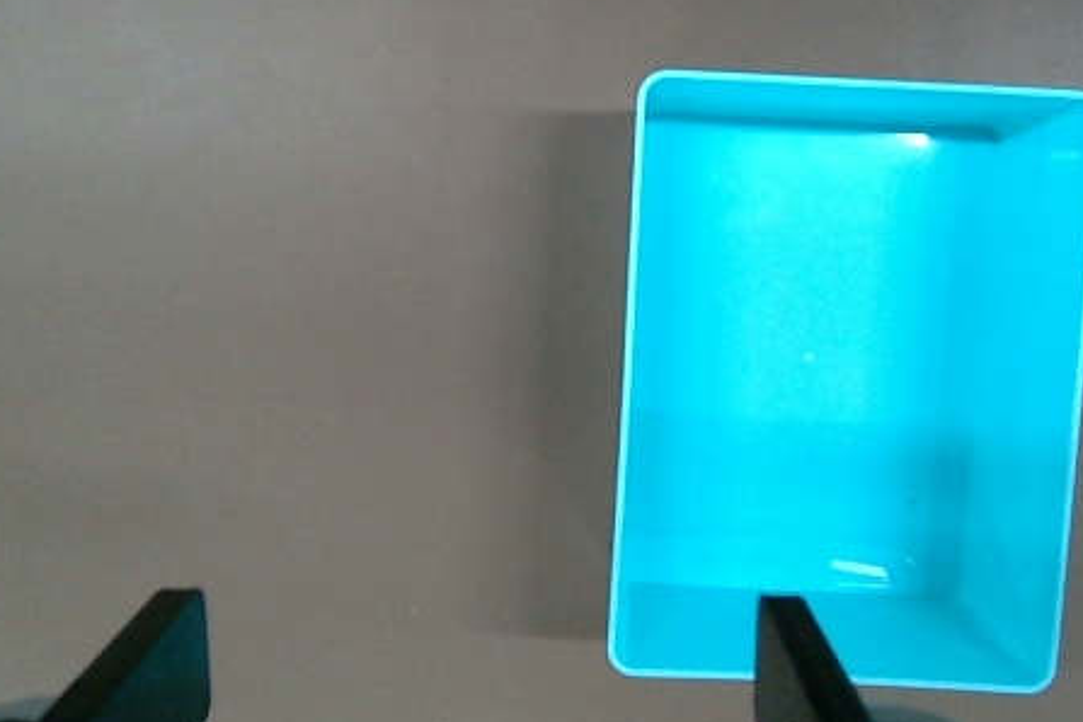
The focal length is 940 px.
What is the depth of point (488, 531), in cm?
59.9
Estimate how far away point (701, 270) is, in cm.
58.3
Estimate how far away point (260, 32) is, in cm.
57.6
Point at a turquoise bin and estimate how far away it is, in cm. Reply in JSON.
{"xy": [863, 258], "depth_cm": 58.1}
